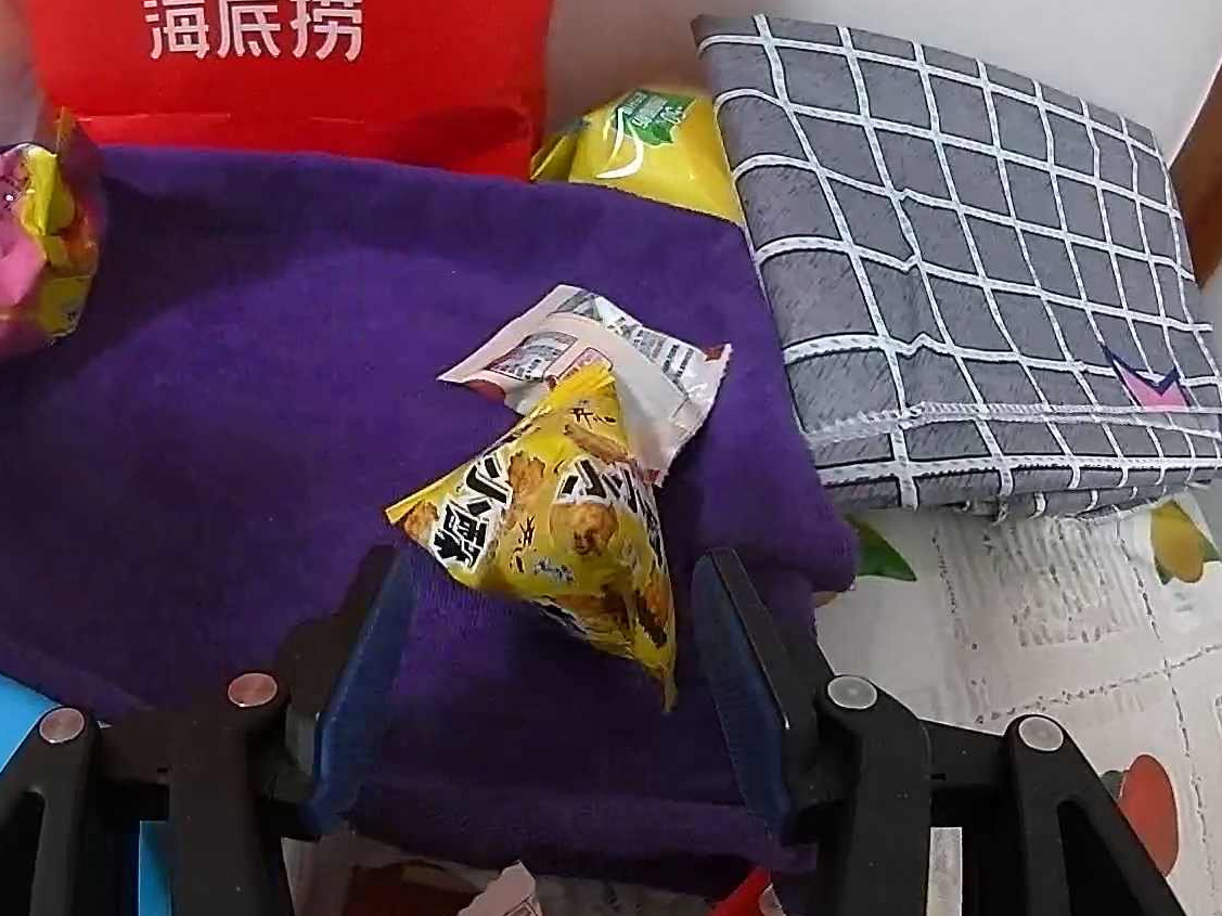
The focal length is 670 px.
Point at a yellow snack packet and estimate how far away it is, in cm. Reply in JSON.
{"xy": [548, 517], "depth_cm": 12.6}
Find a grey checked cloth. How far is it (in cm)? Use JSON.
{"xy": [969, 243], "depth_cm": 24.7}
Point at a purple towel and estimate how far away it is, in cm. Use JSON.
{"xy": [114, 517], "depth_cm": 16.1}
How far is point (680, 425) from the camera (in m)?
0.197
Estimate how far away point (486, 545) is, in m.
0.155
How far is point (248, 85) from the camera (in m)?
0.218
